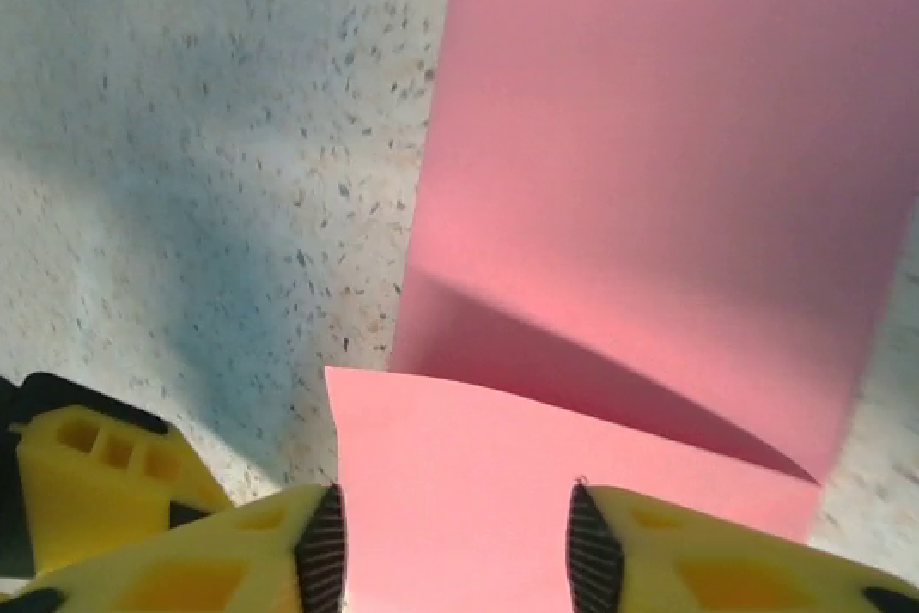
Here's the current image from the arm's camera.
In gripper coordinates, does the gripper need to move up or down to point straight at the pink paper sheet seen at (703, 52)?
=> up
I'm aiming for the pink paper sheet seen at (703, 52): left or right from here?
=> right
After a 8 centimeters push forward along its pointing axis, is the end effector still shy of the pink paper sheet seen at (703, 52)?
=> no
